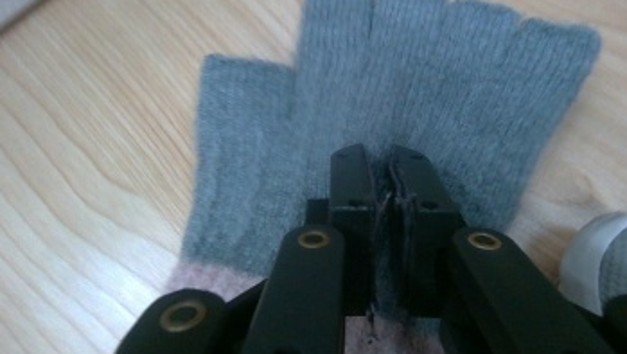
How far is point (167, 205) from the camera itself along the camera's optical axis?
0.414ft

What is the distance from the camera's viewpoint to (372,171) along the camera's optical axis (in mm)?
98

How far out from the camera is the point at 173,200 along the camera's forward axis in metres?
0.13

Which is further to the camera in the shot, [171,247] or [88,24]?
[88,24]

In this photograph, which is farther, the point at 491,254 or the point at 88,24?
the point at 88,24

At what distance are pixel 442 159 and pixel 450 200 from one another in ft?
0.08

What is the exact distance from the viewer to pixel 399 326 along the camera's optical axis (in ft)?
0.30

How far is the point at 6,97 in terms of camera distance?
0.14 metres

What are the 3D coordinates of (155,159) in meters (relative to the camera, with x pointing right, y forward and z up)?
(-0.052, 0.131, 0.006)

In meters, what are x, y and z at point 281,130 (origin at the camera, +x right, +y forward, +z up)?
(-0.008, 0.103, 0.012)

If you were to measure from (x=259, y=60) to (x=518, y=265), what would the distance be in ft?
0.35

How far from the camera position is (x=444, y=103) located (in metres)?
0.10

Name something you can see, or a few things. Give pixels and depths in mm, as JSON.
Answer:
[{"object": "pink cuff", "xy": [388, 351], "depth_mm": 90}]

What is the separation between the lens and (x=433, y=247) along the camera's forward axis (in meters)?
0.07

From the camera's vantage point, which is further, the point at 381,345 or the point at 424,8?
the point at 424,8

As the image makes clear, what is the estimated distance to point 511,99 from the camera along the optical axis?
9.5cm

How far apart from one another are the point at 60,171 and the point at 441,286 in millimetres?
125

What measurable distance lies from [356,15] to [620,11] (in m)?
0.10
